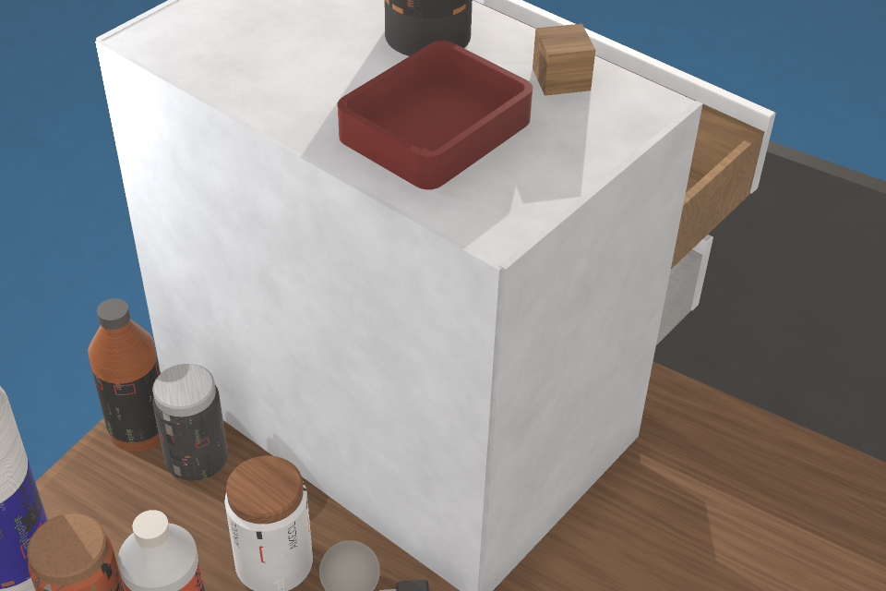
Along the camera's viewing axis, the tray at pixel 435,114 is 1.05 meters out.
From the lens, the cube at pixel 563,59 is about 1.05 meters away.
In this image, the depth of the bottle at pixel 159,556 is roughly 1.10 meters.
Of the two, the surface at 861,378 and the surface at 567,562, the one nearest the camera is the surface at 567,562.
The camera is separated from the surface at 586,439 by 1.24 meters.
